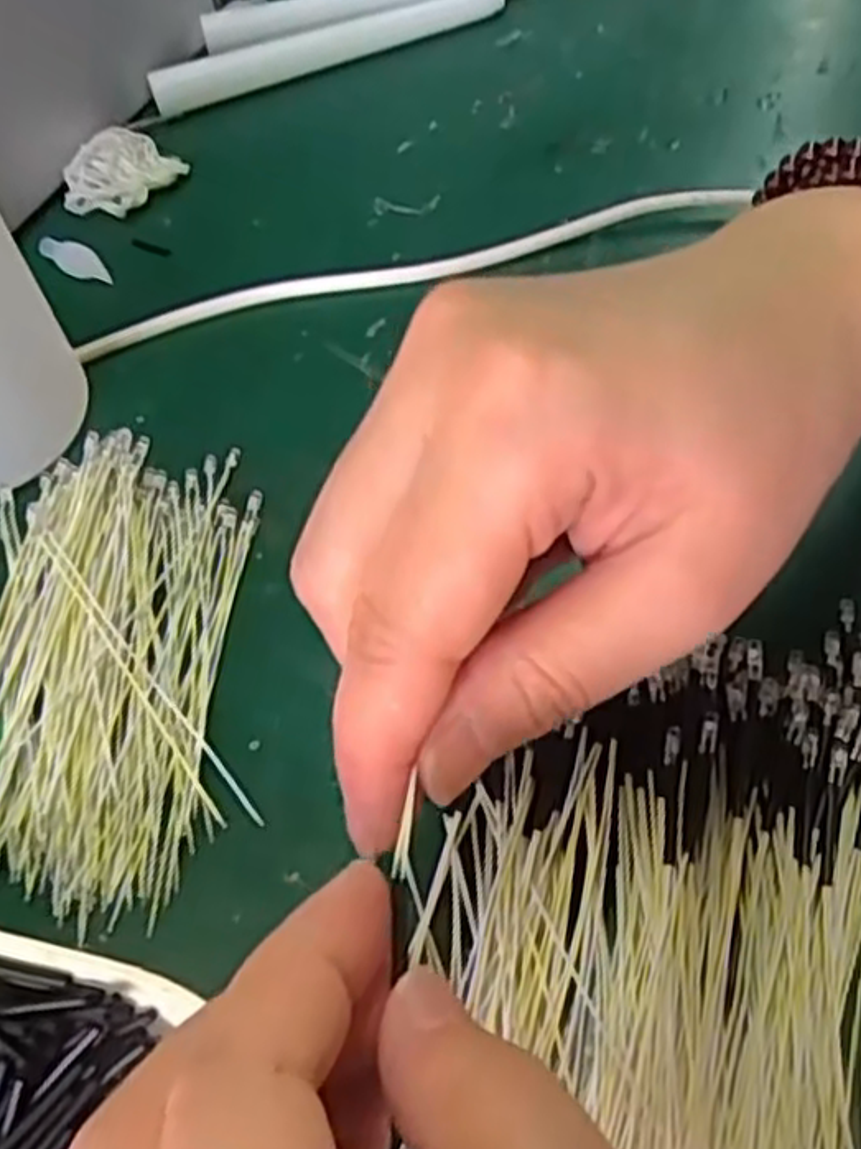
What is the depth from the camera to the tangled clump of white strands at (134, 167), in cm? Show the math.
Edges: (63, 172), (189, 172)
Actual size parallel to the image plane ≈ 4.7 cm
Size in the image = 189 − 63 = 126 px
Focal length ≈ 1040 px
Depth = focal length × actual size ÷ size in the image = 1040 × 4.7 ÷ 126 = 38.8 cm
